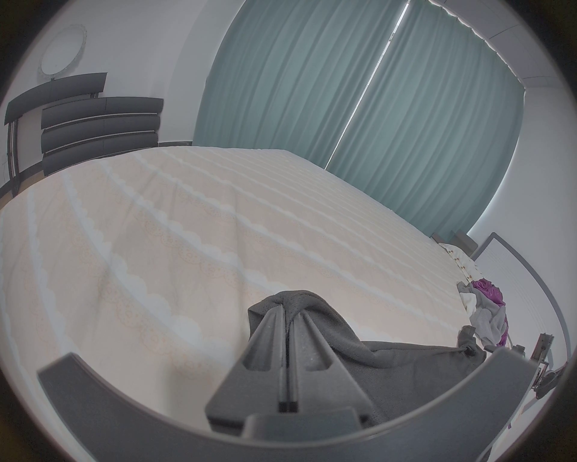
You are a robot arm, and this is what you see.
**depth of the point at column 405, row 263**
About 34.5 centimeters

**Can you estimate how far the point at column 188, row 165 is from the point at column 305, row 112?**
About 132.0 centimeters

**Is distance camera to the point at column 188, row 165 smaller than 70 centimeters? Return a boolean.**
True

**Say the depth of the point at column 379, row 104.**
About 94.7 centimeters

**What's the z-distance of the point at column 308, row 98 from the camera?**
About 111.0 centimeters

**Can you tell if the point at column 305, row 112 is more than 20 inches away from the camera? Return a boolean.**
True

